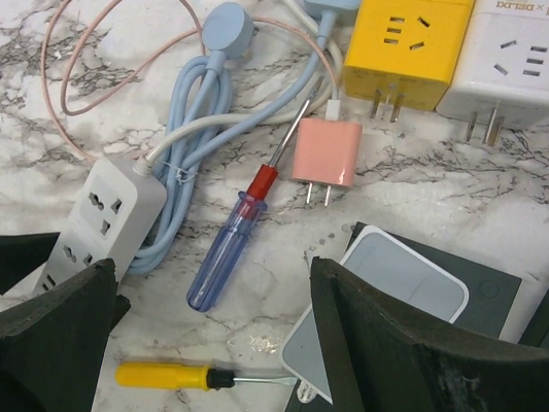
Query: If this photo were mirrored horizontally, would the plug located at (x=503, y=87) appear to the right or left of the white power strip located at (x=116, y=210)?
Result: left
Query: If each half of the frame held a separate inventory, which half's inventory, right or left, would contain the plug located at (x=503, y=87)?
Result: right
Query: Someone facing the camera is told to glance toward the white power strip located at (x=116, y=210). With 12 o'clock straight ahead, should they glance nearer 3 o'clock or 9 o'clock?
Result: 3 o'clock
